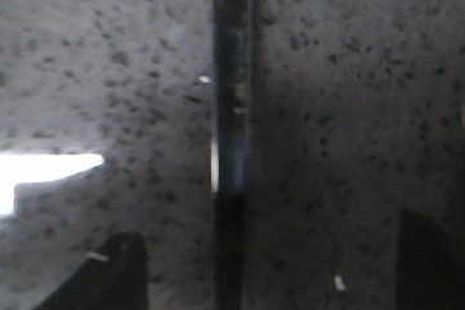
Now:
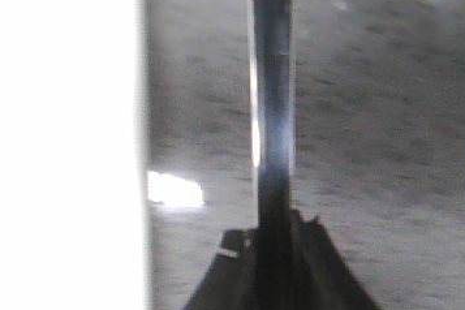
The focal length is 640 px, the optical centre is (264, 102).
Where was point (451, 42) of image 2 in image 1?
[384, 31]
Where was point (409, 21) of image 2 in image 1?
[322, 4]
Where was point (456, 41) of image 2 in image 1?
[391, 29]
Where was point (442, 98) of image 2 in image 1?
[375, 112]
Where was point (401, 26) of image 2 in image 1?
[311, 11]
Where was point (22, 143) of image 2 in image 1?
out of view
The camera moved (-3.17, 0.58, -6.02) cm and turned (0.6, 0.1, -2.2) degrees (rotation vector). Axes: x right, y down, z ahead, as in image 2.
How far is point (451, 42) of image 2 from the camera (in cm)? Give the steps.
Same point in image 1: (384, 31)
Lens distortion: small
Without the rotation = (384, 31) rotated by (-0.6, -0.1, 2.2) degrees = (385, 42)
Disparity in x = 385 - 451 = -66 px
Pixels from centre = 385 - 264 = 121 px
Depth = (focal length * move right - pixels from centre * move ahead) / disparity = (640 * (-3.17) - 121 * (-6.02)) / (-66) = (-2028.8 - (-728.42)) / (-66) = -1300.38 / (-66) = 19.7 cm
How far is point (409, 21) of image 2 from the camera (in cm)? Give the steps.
Same point in image 1: (322, 4)
Lens distortion: small
Without the rotation = (322, 4) rotated by (-0.6, -0.1, 2.2) degrees = (324, 13)
Disparity in x = 324 - 409 = -85 px
Pixels from centre = 324 - 264 = 60 px
Depth = (focal length * move right - pixels from centre * move ahead) / disparity = (640 * (-3.17) - 60 * (-6.02)) / (-85) = (-2028.8 - (-361.2)) / (-85) = -1667.6 / (-85) = 19.6 cm
